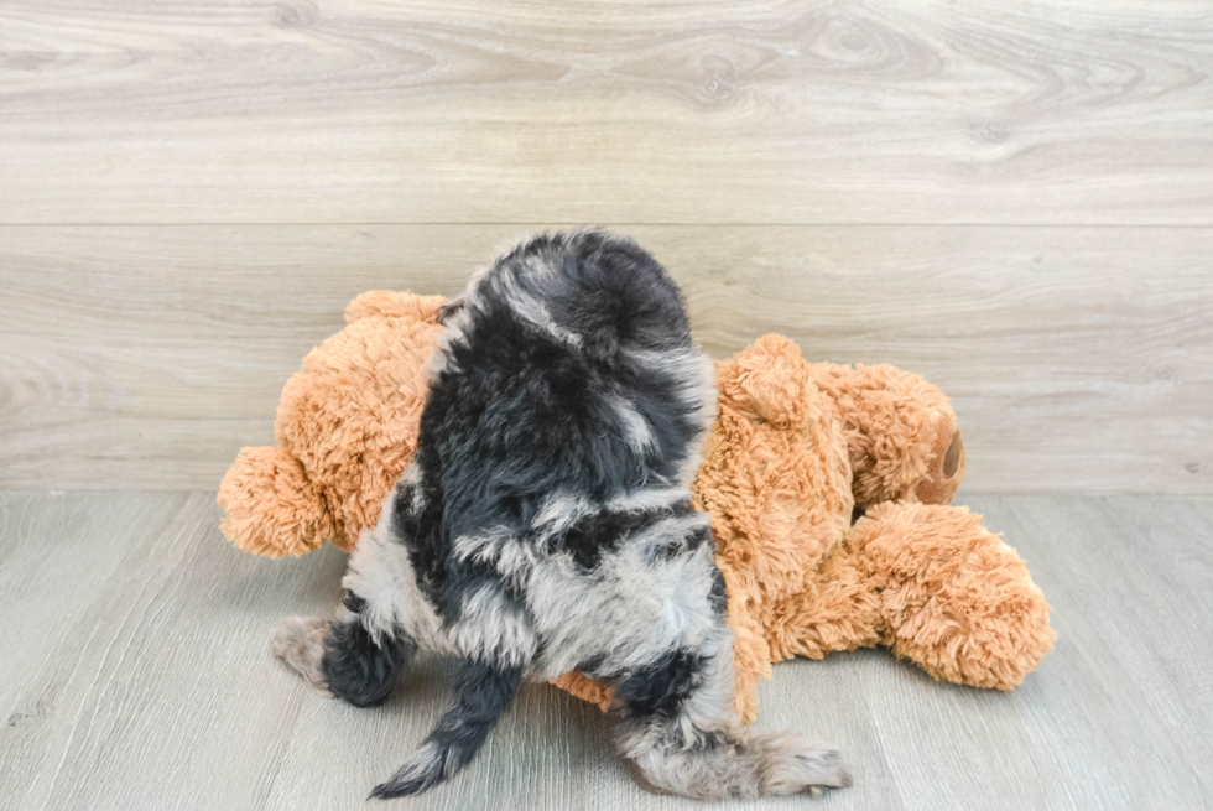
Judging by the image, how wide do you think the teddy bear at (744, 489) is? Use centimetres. 21.3
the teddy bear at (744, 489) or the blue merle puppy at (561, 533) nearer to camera blue merle puppy
